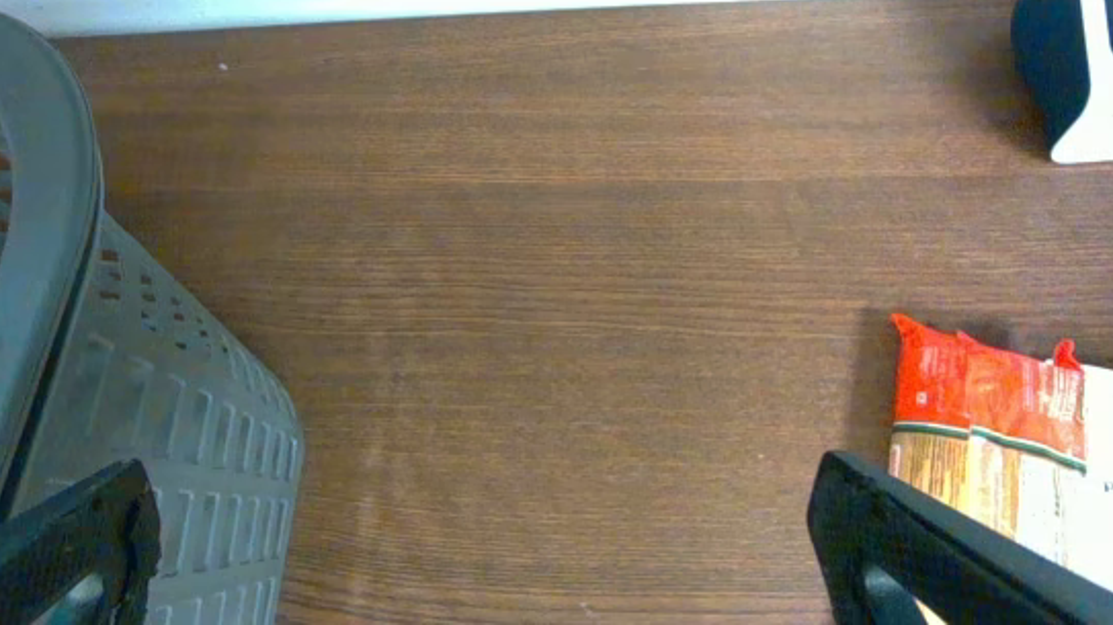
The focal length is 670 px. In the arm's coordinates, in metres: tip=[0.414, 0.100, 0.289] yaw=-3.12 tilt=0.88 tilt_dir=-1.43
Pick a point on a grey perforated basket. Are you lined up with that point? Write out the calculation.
Grey perforated basket: at (31, 359)
Where the gripper would land, going straight down: (555, 535)
Offset right in the picture ≈ -0.100 m
Offset up in the picture ≈ 0.028 m
Picture right, in the arm's axes = (cos(yaw), sin(yaw)) = (cos(-3.12), sin(-3.12)) = (-1.000, -0.022)
Picture up, in the arm's axes = (-sin(yaw), cos(yaw)) = (0.022, -1.000)
Move = offset right × picture right + offset up × picture up = -0.100 × (-1.000, -0.022) + 0.028 × (0.022, -1.000) = (0.101, -0.026) m
Goal = tip + move = (0.414, 0.100) + (0.101, -0.026) = (0.515, 0.074) m
Distance to move = √(0.101² + (-0.026)²) = 0.104 m
Lined up (within 0.02 m)? 0.104 ≥ 0.02, so no
